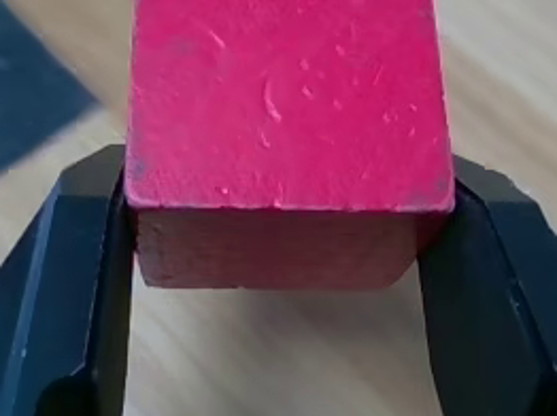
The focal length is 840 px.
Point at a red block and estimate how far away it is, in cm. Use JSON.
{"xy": [290, 162], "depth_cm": 10.3}
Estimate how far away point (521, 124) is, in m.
0.214
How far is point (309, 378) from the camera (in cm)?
17.7
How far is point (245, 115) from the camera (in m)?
0.106
